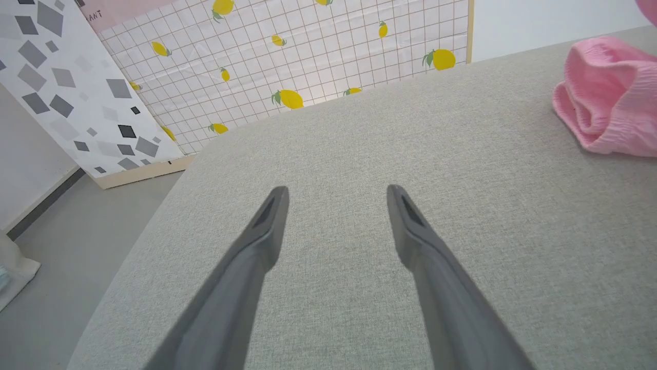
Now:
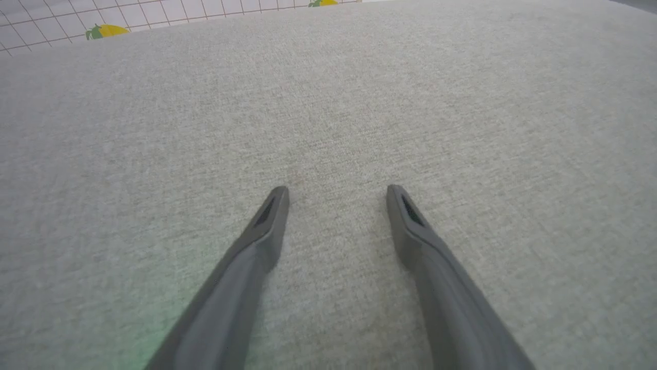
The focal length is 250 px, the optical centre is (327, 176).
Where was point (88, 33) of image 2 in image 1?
[273, 96]
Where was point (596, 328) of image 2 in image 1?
[580, 227]
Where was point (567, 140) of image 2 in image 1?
[596, 152]
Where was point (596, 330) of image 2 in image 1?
[580, 228]
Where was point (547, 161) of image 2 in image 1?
[577, 162]
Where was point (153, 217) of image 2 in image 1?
[383, 181]
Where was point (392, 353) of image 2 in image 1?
[480, 223]
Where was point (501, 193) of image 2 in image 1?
[542, 176]
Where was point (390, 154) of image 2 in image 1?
[484, 160]
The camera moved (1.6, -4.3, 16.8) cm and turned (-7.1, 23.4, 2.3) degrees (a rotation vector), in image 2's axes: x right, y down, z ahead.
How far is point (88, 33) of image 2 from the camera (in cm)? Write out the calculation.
In image 1: (273, 96)
Lens distortion: too large to triangulate
Estimated depth ≈ 60.9 cm
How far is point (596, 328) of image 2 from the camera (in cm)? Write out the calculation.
In image 1: (580, 227)
Lens distortion: too large to triangulate
Estimated depth ≈ 7.5 cm
